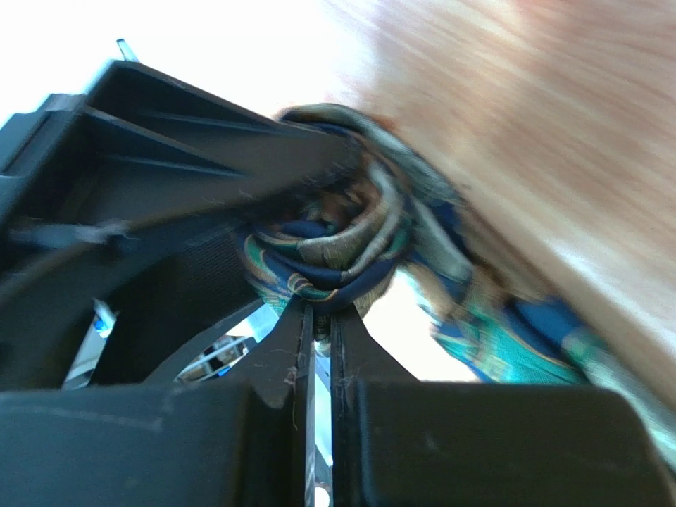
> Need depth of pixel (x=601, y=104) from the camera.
Around 83 millimetres
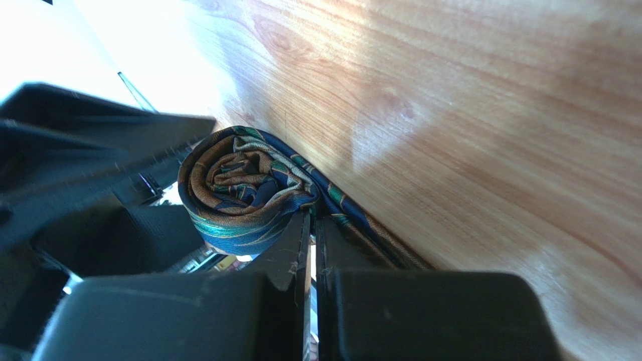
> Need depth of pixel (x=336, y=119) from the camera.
Around 99 millimetres
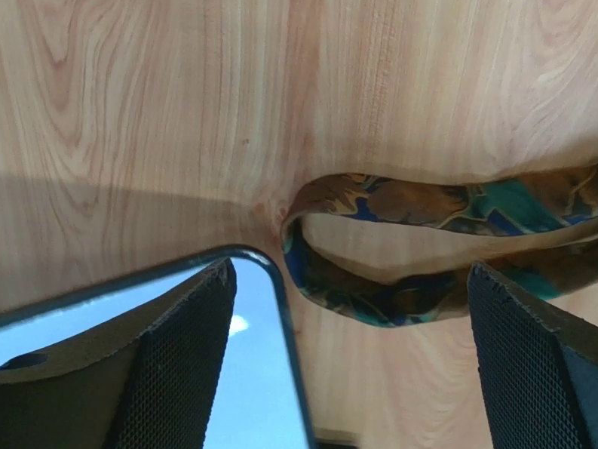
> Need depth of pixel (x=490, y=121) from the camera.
Around 199 millimetres
